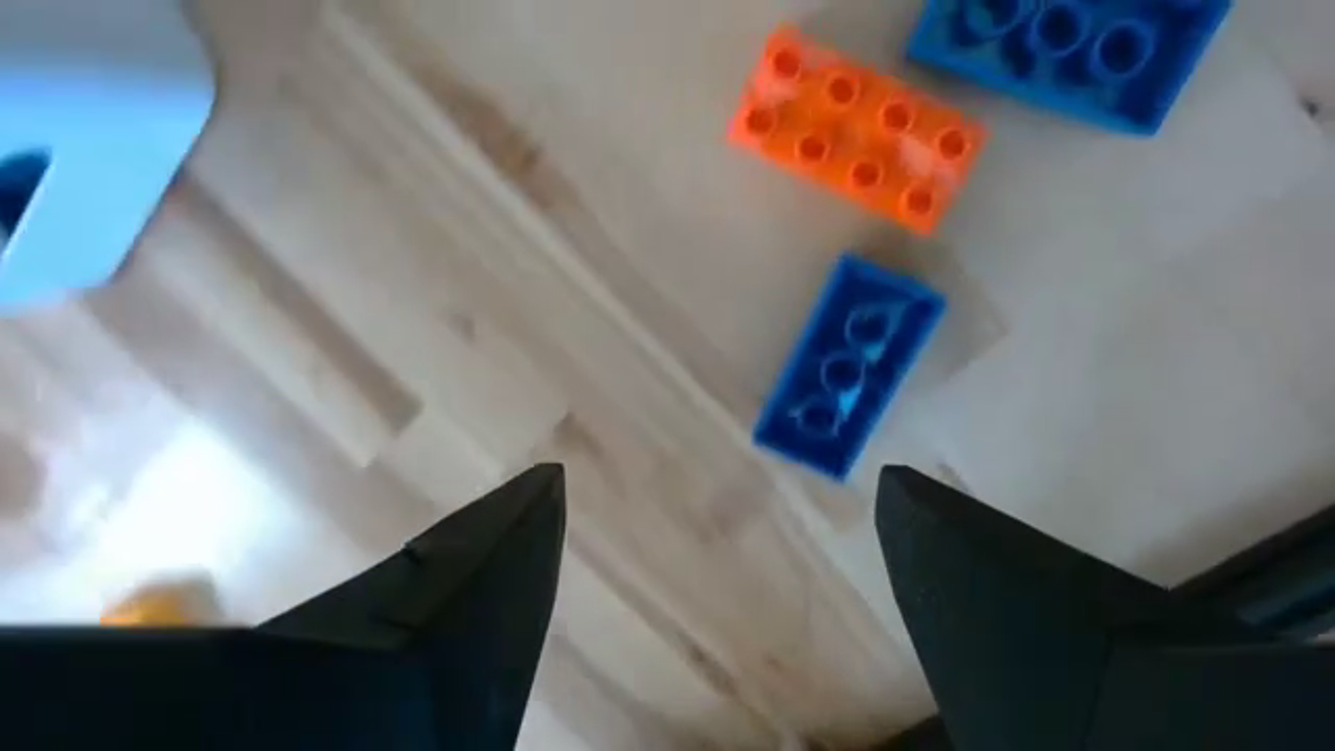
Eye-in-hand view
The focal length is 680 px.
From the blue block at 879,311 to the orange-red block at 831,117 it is 6 cm.
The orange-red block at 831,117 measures 3 cm across.
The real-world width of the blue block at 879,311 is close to 3 cm.
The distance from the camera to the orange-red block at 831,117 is 18 cm.
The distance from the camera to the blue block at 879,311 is 20 cm.
